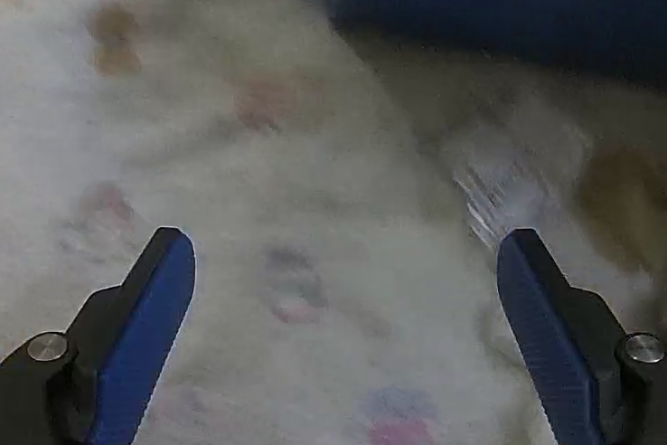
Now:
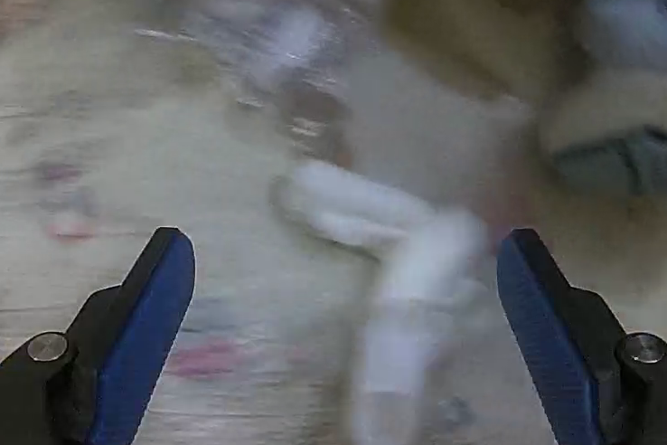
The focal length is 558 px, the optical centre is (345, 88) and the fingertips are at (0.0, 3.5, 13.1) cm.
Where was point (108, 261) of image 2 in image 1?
[323, 348]
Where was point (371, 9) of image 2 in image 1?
[568, 188]
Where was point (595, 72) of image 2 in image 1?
out of view
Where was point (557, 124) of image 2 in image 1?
out of view
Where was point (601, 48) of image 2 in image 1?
out of view
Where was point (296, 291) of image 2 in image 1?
[479, 395]
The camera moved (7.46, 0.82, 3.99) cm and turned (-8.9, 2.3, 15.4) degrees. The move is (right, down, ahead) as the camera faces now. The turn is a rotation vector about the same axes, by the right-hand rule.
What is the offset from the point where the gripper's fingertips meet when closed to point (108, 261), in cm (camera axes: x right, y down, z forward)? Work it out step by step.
Match in image 1: (323, 348)
Lens distortion: too large to triangulate
Estimated depth ~ 14.3 cm
Right of the camera ~ -6.7 cm
Down from the camera ~ 4.9 cm
Offset = (right, down, depth) - fingertips = (-6.7, 4.9, 14.3) - (0.0, 3.5, 13.1) = (-6.7, 1.4, 1.2) cm
Between the fingers? no
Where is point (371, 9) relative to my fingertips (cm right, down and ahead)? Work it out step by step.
Match in image 1: (568, 188)
Lens distortion: too large to triangulate
Estimated depth ~ 16.6 cm
Right of the camera = (x - centre x) * depth / focal length = (371 - 345) * 16.6 / 558 = 0.8 cm
Down from the camera = (y - centre y) * depth / focal length = (9 - 88) * 16.6 / 558 = -2.4 cm
Offset = (right, down, depth) - fingertips = (0.8, -2.4, 16.6) - (0.0, 3.5, 13.1) = (0.8, -5.9, 3.5) cm
Between the fingers? no
